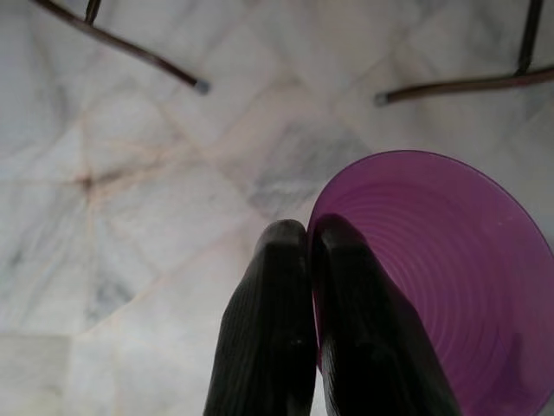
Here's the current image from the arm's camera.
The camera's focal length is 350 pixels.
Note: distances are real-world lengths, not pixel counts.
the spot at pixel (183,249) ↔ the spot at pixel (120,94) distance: 39.4 cm
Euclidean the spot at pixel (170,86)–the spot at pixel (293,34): 30.8 cm
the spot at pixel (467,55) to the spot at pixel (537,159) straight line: 27.6 cm
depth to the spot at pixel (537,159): 75.6 cm
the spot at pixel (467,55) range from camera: 78.7 cm
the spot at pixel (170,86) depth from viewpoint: 79.0 cm
